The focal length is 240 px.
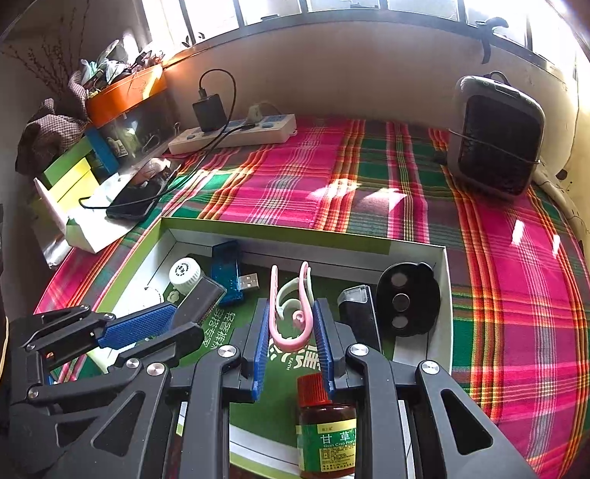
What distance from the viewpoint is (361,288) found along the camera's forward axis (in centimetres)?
13.0

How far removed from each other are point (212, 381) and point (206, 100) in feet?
1.402

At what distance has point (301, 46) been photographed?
0.323 meters

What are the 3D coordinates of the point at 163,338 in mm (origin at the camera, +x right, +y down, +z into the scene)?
(-69, 52, 102)

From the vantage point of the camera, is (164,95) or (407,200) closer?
(407,200)

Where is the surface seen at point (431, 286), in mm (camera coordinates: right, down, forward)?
(82, 27, 122)

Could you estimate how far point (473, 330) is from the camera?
0.122 metres

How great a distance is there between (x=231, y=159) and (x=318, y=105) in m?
0.209

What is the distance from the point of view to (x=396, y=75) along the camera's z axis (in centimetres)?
30.5

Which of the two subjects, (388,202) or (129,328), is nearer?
(129,328)

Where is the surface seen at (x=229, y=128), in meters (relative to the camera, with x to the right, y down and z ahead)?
(-0.117, -0.202, 0.381)

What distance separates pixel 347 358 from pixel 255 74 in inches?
19.84

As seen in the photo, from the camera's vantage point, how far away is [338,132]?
13.92 inches

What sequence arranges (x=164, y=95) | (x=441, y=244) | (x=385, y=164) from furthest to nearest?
(x=164, y=95), (x=385, y=164), (x=441, y=244)

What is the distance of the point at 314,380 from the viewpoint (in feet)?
0.325

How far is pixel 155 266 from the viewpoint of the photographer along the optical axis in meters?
0.199

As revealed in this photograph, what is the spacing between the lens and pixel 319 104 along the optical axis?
40.0 centimetres

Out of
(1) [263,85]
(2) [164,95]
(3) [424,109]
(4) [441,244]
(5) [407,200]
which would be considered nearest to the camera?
(4) [441,244]

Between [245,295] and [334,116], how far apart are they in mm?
383

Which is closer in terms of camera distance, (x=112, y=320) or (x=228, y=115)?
(x=112, y=320)

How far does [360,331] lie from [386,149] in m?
0.269

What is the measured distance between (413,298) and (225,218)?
192mm

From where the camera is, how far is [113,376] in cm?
6.0
